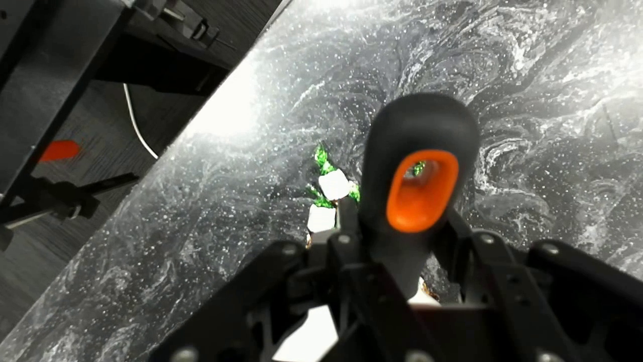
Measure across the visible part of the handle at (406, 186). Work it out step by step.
Actual size ≈ 3.5 cm
Edge pixels: (362, 166), (449, 206)
Size in the image = sqrt((449 - 362)^2 + (206 - 166)^2) = 96 px
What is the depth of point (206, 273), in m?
0.31
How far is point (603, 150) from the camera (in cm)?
29.9
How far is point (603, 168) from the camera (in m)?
0.30
